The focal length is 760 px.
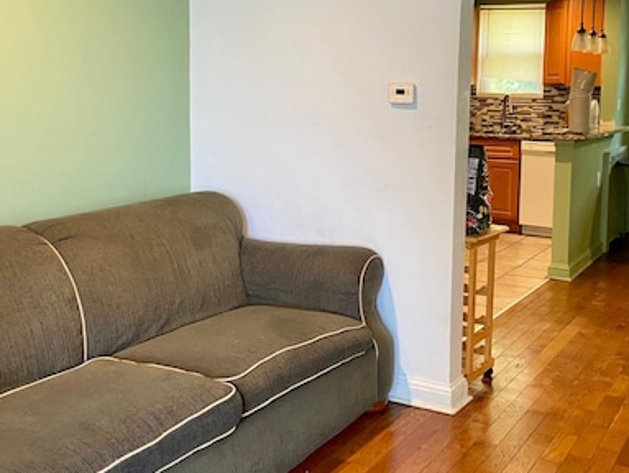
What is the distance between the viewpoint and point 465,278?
358cm

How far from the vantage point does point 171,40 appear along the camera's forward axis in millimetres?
3501

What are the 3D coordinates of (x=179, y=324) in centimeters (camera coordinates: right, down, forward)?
(-50, 33, 294)

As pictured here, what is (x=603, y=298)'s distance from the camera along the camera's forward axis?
191 inches

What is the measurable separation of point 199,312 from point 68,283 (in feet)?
1.87

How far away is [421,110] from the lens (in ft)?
10.1

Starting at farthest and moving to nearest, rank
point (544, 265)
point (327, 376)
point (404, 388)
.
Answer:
point (544, 265), point (404, 388), point (327, 376)

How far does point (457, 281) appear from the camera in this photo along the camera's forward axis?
3.18m

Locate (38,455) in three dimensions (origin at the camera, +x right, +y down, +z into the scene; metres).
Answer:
(-0.64, 0.51, 1.87)

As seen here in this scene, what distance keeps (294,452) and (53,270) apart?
101 centimetres

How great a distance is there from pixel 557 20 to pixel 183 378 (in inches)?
220

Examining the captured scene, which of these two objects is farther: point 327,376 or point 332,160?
point 332,160

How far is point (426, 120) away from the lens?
3077mm

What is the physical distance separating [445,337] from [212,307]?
3.18ft

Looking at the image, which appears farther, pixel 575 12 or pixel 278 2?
pixel 575 12

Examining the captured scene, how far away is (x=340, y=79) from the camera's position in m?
3.25

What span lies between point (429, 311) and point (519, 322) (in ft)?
4.46

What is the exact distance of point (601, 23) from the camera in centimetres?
646

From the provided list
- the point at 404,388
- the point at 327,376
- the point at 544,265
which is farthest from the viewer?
the point at 544,265

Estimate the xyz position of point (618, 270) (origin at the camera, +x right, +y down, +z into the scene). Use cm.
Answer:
(226, 25, 557)

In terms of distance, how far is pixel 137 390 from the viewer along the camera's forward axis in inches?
87.9

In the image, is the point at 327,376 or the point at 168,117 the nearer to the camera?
the point at 327,376

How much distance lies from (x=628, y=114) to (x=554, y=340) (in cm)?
347
